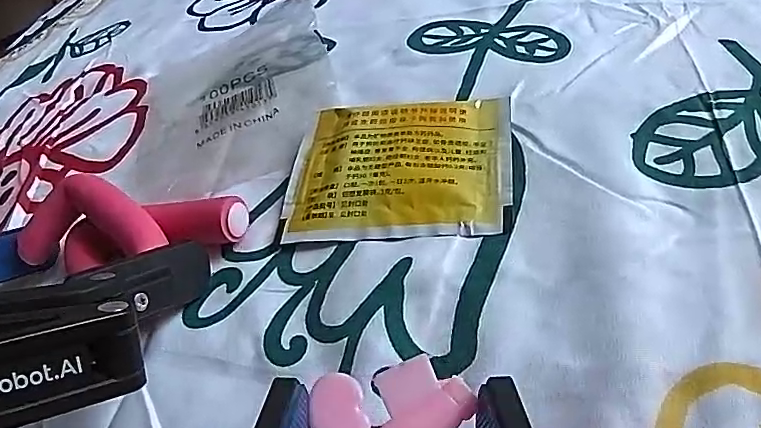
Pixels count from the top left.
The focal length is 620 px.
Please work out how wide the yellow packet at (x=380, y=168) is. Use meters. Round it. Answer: 0.07 m.
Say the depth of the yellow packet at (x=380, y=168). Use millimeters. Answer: 195 mm.
